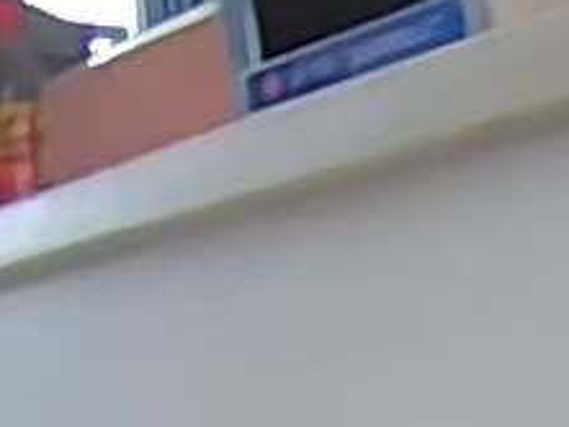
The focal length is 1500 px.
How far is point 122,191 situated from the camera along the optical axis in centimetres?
60.1

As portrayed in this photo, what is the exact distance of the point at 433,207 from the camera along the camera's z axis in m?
0.670

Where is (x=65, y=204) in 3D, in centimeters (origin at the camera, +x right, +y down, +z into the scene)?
(-8.7, -0.4, 61.2)

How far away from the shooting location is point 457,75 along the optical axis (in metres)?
0.518

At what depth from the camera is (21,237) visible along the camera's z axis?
2.030ft

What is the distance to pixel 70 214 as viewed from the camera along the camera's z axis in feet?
2.009

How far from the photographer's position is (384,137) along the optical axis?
55.4 centimetres

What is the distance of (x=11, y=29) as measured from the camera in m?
1.197

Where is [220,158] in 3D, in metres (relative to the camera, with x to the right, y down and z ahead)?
(-0.024, -0.021, 0.580)

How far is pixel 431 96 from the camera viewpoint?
20.77 inches

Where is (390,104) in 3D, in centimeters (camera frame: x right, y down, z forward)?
(3.9, -4.0, 54.4)

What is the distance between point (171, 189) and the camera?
1.952ft
